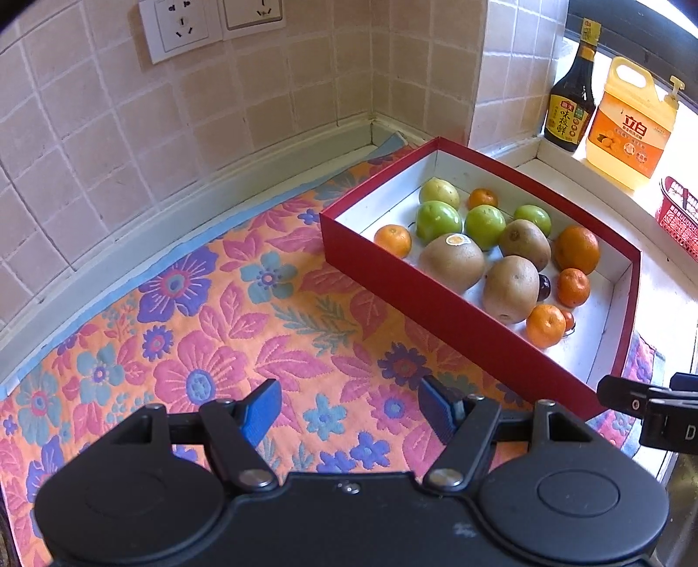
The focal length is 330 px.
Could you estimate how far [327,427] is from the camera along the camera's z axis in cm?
24.3

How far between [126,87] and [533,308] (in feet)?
1.548

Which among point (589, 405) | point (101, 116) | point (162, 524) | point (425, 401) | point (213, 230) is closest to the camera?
point (162, 524)

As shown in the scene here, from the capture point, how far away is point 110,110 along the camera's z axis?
230 millimetres

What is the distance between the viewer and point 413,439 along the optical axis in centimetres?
23.4

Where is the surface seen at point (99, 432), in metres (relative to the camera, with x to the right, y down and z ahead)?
(-0.246, 0.125, 0.230)

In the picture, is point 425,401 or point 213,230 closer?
point 425,401

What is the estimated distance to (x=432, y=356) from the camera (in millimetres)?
276

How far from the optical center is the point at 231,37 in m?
0.258

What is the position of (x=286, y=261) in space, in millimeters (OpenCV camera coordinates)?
(-68, -47, 340)

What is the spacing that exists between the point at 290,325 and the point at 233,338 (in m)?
0.056

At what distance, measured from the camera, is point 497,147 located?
41.8cm

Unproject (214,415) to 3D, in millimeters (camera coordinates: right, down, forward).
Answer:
(-37, 30, 78)

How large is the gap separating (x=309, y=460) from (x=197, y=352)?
14.6 cm

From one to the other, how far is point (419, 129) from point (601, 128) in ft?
1.068

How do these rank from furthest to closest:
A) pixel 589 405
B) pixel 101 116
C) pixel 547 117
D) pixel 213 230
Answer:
pixel 547 117 → pixel 213 230 → pixel 101 116 → pixel 589 405

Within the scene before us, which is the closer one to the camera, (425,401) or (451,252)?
(425,401)

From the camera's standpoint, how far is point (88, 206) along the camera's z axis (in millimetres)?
281

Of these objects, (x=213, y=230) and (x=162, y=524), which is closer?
(x=162, y=524)

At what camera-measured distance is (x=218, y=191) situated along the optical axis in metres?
0.390

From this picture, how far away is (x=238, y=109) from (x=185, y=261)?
0.664 feet

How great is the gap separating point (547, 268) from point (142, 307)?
0.463 m

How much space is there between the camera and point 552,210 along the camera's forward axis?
32.4cm
